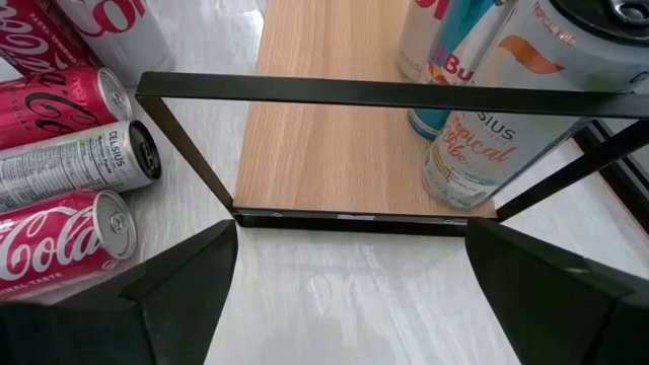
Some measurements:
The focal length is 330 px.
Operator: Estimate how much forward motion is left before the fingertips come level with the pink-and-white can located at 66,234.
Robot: 9.5 centimetres
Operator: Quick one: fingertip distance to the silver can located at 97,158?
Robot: 23.6 centimetres
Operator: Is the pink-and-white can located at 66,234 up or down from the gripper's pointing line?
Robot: down
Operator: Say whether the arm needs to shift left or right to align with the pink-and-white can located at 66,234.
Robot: left
